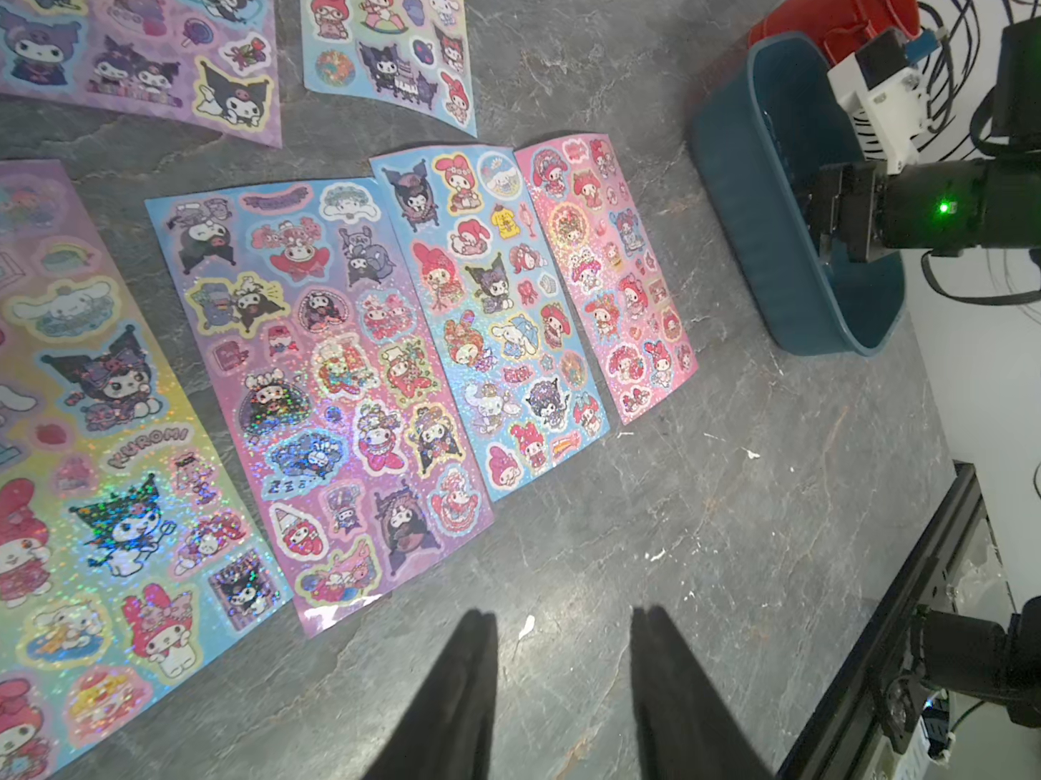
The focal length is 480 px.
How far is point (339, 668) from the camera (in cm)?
19.1
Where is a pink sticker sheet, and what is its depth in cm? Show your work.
Location: (583, 203)
Edge pixels: (557, 138), (662, 399)
Size in the image = √((662 − 557)² + (399 − 138)²) = 281 px
True size ≈ 17.1 cm
Distance = focal length × true size / size in the image = 480 × 17.1 / 281 = 29.2 cm
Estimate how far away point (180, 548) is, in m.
0.167
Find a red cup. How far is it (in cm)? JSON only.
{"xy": [855, 1], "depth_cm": 40.4}
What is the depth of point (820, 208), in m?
0.355
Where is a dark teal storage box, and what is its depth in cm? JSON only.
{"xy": [831, 307], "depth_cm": 35.8}
